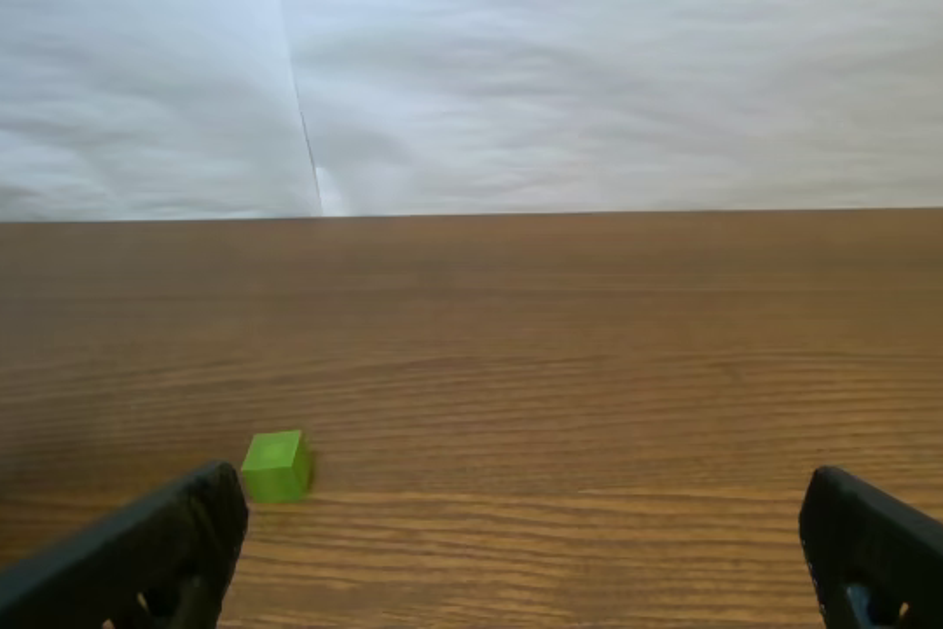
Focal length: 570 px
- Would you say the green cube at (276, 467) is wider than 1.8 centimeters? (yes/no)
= Yes.
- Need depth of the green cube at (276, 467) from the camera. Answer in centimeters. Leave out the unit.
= 29.4
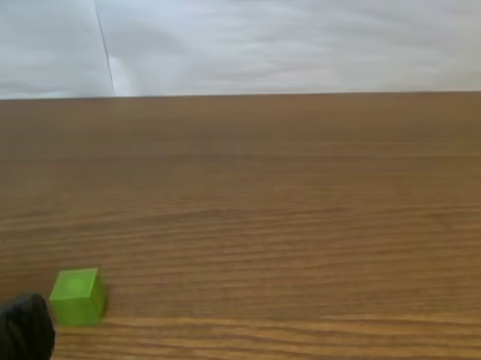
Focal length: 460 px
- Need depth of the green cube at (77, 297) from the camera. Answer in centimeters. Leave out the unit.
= 29.4
